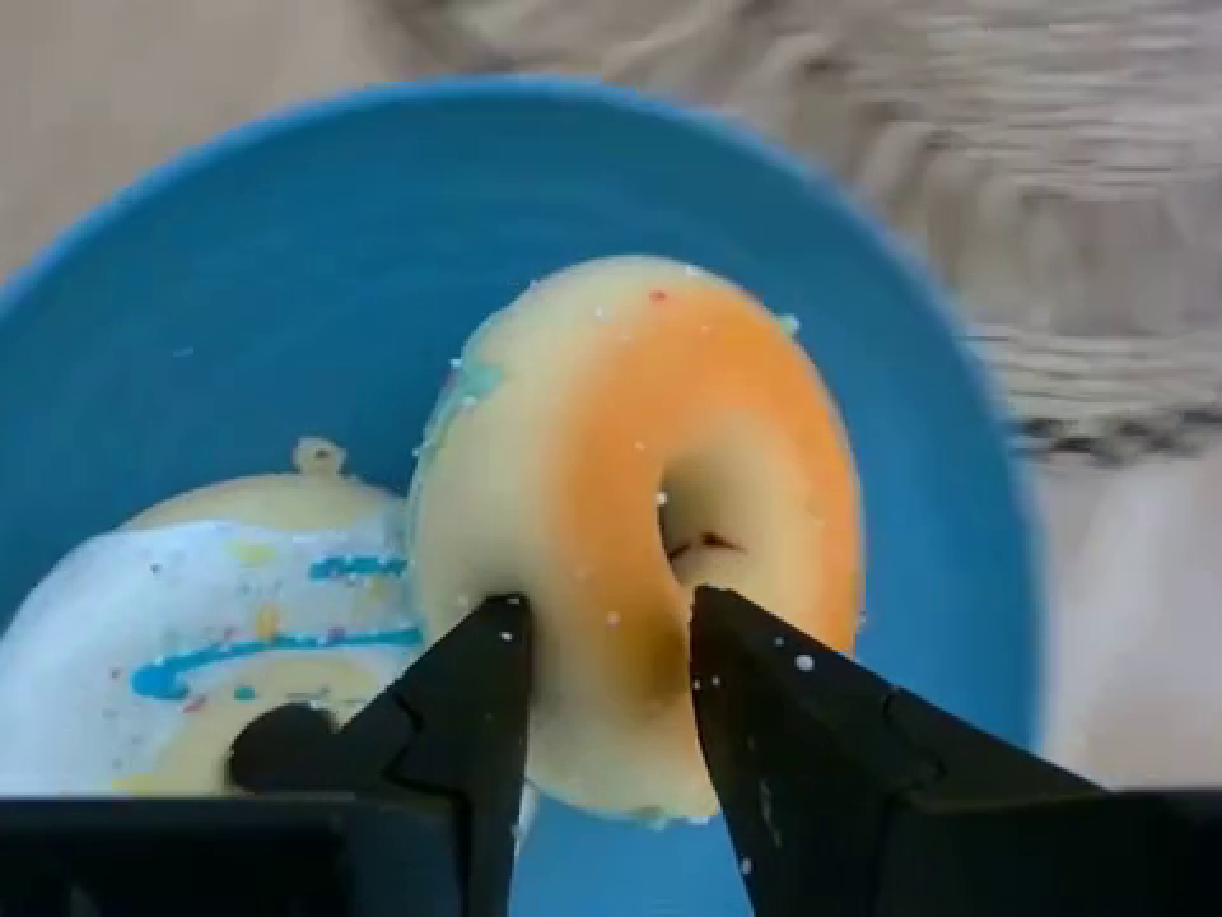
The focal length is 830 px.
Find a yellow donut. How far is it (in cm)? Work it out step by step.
Pixel: (635, 462)
Edge pixels: (635, 258), (635, 813)
Size in the image = 813 - 258 = 555 px
Real size: about 8.1 cm
Distance = focal length * real size / size in the image = 830 * 8.1 / 555 = 12.1 cm
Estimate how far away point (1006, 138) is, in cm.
17.1
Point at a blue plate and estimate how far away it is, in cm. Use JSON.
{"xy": [245, 314], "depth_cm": 12.5}
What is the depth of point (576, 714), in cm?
11.3
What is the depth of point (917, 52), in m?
0.16
